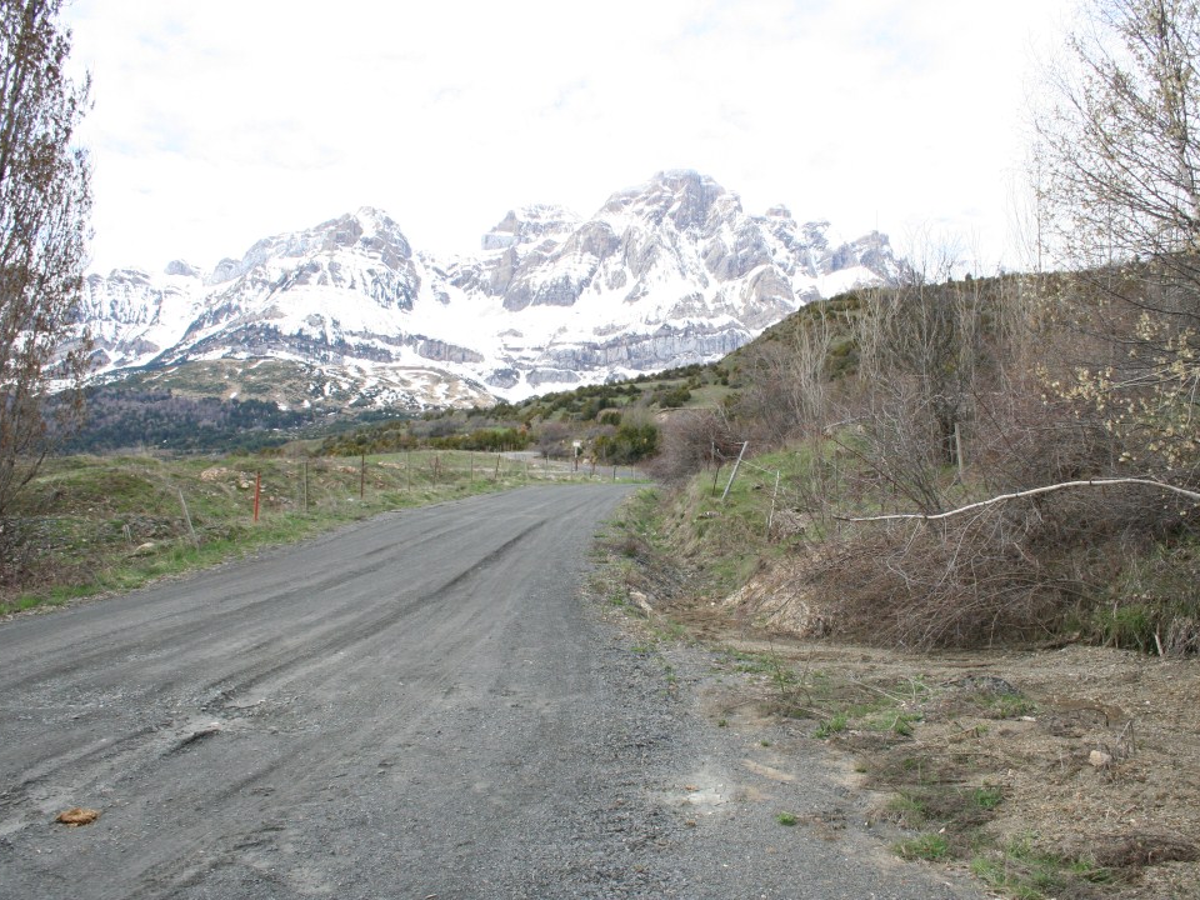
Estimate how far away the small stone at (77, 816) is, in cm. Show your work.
Opposite edges: (56, 817), (98, 817)
Physical size ≈ 23.0 cm
Apparent size = 98 - 56 = 42 px
Focal length ≈ 750 px
Depth = focal length × physical size / apparent size = 750 × 23.0 / 42 = 410.7 cm
